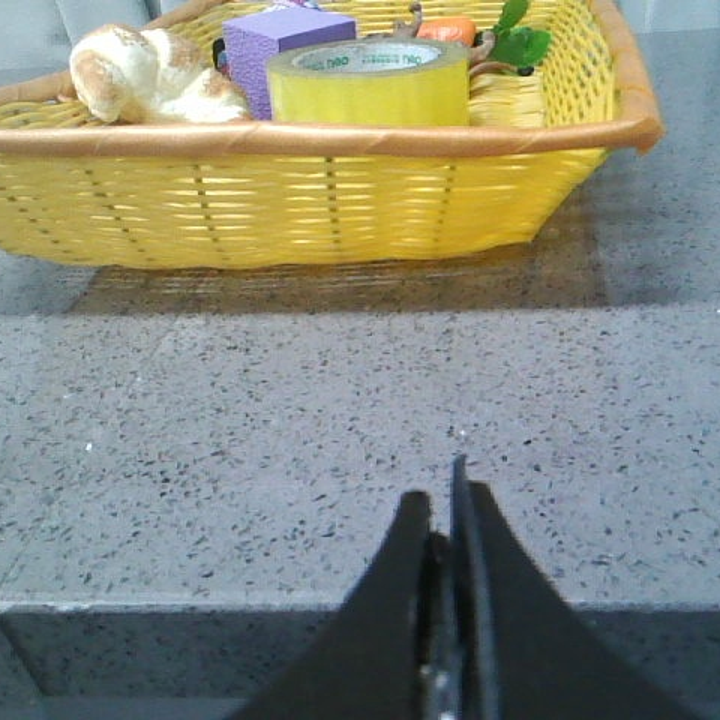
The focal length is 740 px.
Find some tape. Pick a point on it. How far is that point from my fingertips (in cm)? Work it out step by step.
Where the fingertips would meet: at (452, 545), depth ≈ 11.7 cm
Tape: at (378, 83), depth ≈ 36.1 cm
Ahead = object depth − fingertip depth = 36.1 − 11.7 = 24.4 cm
Right of the fingertips ≈ -3.0 cm
Down from the fingertips ≈ -15.8 cm
Straight-line distance = √(ahead² + right² + down²) = √(24.4² + (-3.0)² + (-15.8)²) = 29.2 cm
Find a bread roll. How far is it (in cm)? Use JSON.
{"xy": [146, 77], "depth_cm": 39.3}
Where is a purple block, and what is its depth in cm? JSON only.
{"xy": [282, 44], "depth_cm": 42.8}
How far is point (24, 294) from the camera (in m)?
0.32
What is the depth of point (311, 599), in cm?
17.8
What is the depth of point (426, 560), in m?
0.09
